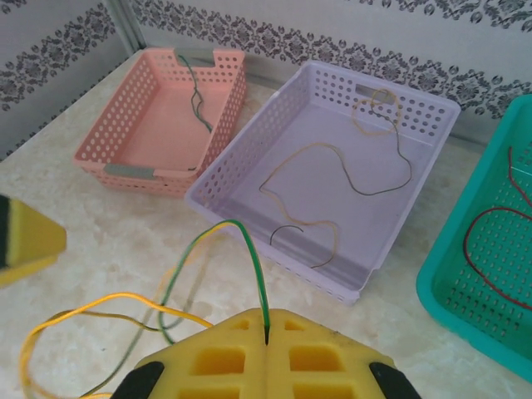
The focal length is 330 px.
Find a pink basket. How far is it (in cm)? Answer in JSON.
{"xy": [148, 145], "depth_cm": 60.0}
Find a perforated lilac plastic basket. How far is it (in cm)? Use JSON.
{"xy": [309, 111], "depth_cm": 60.1}
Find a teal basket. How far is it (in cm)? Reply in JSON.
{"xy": [453, 293], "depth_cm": 40.5}
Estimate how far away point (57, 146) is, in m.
0.631
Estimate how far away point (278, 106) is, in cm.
53.3
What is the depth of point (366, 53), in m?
0.541
